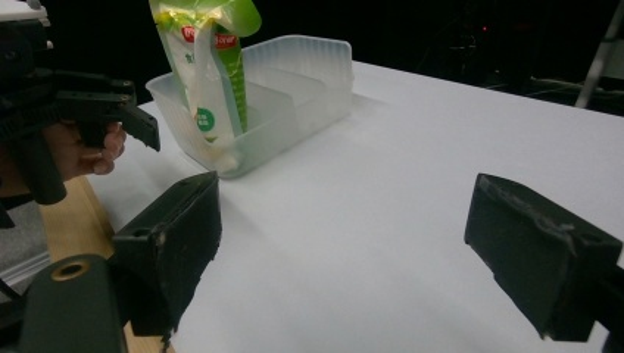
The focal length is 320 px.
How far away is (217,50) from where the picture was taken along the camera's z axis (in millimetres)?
317

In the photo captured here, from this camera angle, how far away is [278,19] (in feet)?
4.08

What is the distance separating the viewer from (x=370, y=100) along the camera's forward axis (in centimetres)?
48.6

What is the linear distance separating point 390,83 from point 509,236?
49.4 cm

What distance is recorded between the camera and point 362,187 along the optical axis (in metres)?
0.32

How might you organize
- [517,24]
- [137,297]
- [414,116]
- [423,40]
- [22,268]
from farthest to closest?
1. [517,24]
2. [423,40]
3. [22,268]
4. [414,116]
5. [137,297]

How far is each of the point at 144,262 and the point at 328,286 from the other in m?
0.19

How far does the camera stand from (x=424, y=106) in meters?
0.45

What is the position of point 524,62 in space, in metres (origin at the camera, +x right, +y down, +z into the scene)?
(1.229, -0.656, 1.829)

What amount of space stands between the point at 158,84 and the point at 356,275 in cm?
31.6

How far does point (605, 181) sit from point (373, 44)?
1.49 m

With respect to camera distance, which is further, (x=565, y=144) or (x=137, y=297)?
(x=565, y=144)

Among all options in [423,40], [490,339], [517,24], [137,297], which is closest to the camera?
[137,297]

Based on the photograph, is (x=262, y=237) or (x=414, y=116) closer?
(x=262, y=237)

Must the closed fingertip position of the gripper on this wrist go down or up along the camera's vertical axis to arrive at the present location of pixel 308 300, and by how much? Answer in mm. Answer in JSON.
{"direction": "down", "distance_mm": 82}

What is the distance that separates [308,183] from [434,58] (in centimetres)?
151.3

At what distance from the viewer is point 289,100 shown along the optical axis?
36.9cm

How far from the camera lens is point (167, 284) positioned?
6.5cm

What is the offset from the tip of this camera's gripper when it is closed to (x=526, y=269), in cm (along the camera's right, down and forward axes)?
(4.0, 1.5, -4.0)

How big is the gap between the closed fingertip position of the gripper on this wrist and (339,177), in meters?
0.23

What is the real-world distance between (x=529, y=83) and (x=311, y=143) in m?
1.95

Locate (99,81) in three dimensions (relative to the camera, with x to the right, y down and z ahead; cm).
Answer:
(-17.2, -7.7, 25.8)

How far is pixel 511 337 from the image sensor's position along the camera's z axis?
19.2 centimetres

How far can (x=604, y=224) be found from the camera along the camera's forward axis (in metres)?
0.25

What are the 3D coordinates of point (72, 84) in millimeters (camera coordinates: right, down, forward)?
(-186, -72, 248)

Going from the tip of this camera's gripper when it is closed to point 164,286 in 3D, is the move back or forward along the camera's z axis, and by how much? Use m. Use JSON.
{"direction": "back", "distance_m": 0.048}

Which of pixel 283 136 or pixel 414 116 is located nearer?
pixel 283 136
